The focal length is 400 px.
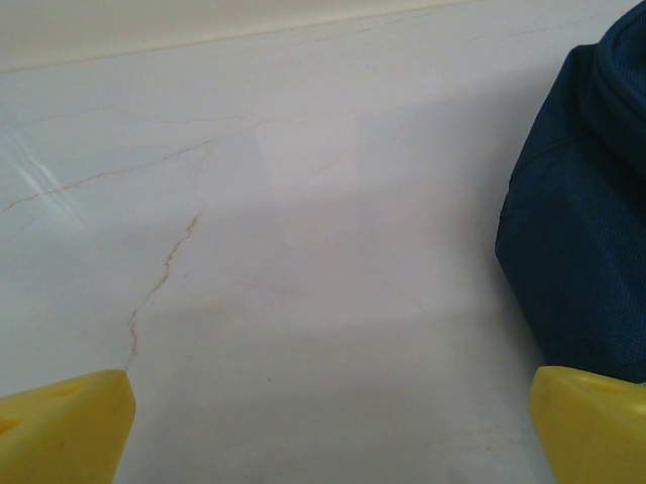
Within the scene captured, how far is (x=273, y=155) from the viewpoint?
0.823 ft

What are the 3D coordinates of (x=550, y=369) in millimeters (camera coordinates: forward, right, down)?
(87, 50, 28)

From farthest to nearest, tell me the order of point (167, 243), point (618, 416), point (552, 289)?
point (167, 243)
point (552, 289)
point (618, 416)

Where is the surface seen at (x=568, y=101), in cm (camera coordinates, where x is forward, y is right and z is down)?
(16.0, 10.0, -5.7)

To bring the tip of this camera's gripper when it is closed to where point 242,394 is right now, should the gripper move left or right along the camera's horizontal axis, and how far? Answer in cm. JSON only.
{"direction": "left", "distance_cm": 3.4}

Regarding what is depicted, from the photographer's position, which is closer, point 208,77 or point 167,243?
point 167,243

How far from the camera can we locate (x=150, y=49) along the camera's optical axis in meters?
0.392

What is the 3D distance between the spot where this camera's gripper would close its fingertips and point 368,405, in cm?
6.5

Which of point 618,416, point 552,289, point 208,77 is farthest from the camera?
point 208,77

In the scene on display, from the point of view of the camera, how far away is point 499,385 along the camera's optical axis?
150mm

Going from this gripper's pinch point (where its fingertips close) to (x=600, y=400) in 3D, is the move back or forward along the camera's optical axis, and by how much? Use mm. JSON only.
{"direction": "back", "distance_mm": 21}

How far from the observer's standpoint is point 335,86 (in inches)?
11.59

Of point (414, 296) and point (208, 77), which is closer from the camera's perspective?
point (414, 296)

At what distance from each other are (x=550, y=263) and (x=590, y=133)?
5.2 cm

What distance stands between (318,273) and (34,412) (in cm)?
13.0

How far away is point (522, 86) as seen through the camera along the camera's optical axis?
0.271m

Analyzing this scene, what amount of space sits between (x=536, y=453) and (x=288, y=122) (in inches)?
8.99

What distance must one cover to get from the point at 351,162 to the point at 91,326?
163 millimetres

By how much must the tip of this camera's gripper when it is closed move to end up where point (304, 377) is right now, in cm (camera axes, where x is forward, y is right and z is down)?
(6.6, -0.9, 2.0)

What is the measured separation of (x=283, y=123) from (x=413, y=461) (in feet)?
0.707

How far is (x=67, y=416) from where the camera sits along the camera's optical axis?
0.239 ft

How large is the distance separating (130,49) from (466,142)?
0.348 m

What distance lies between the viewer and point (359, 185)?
22.6 cm

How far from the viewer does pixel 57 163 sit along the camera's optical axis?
273 millimetres

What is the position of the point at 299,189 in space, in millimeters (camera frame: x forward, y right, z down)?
(229, -14, -30)

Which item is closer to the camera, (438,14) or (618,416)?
(618,416)

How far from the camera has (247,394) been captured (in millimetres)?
158
